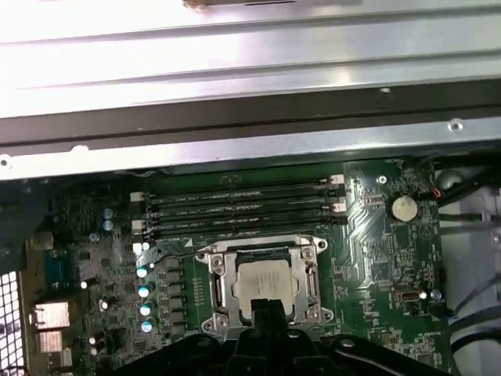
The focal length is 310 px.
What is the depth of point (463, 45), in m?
0.272
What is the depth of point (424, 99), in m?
0.092
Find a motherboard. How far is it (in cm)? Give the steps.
Position in the image: (159, 258)
Endpoints: (46, 269), (442, 264)
Span in the image = √((442 − 46)² + (269 − 264)²) = 396 px
True span ≈ 30.5 cm
Depth = focal length × true span / span in the image = 310 × 30.5 / 396 = 23.9 cm
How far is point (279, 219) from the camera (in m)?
0.241
